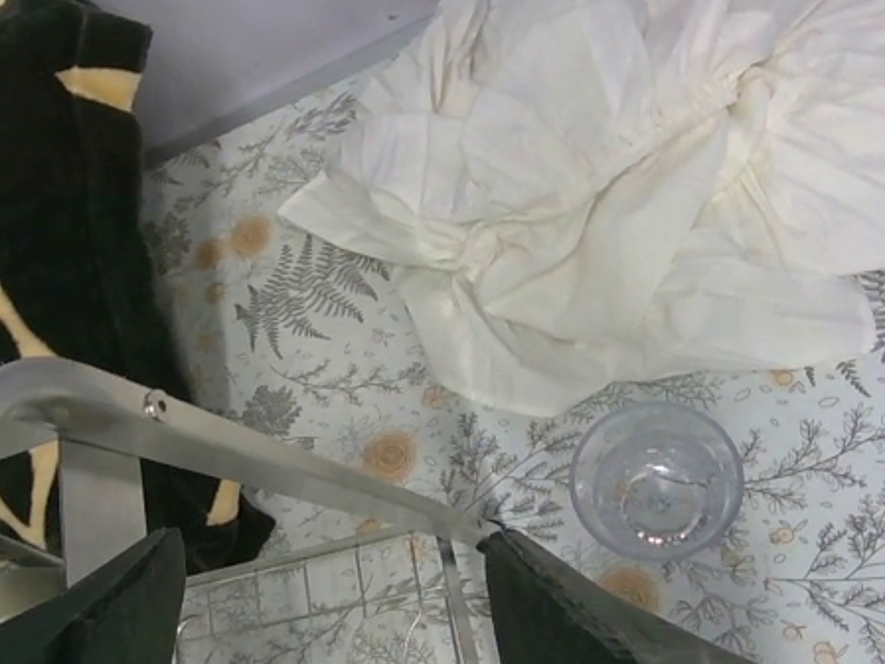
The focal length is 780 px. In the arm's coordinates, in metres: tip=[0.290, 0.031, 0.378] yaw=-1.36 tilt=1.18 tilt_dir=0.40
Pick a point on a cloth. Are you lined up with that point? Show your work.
Cloth: pixel (629, 166)
Spot straight below the gripper: (597, 617)
Gap right in the image ≈ 0.050 m
Gap up in the image ≈ 0.257 m
Image right, in the arm's axes = (cos(yaw), sin(yaw)) = (cos(-1.36), sin(-1.36)) = (0.209, -0.978)
Image up, in the arm's axes = (-sin(yaw), cos(yaw)) = (0.978, 0.209)
Move = gap right · image right + gap up · image up = 0.050 · (0.209, -0.978) + 0.257 · (0.978, 0.209) = (0.262, 0.005) m
New position = tip + move = (0.290, 0.031) + (0.262, 0.005) = (0.552, 0.036) m
Length of the move = √(0.262² + 0.005²) = 0.262 m
Lined up (within 0.02 m)? 0.262 ≥ 0.02, so no
